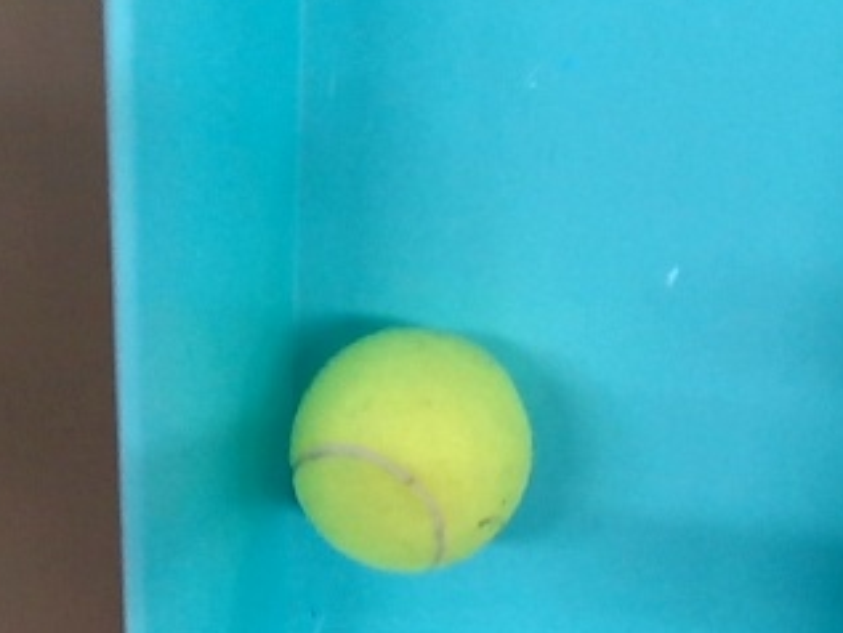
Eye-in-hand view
1. How wide is the ball, so I know how far to open the claw?
6.1 cm
